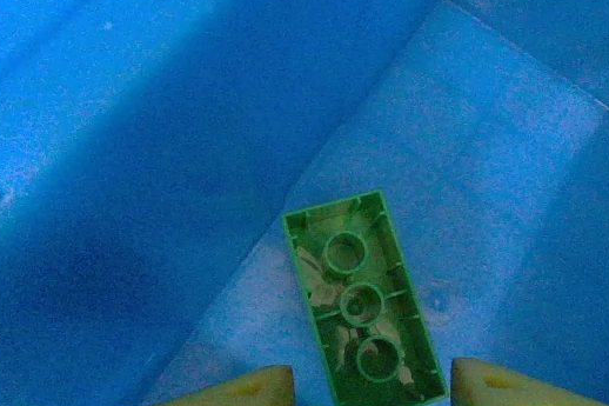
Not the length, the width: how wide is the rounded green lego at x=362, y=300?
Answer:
1.3 centimetres
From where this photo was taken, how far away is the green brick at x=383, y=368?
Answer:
13.3 centimetres
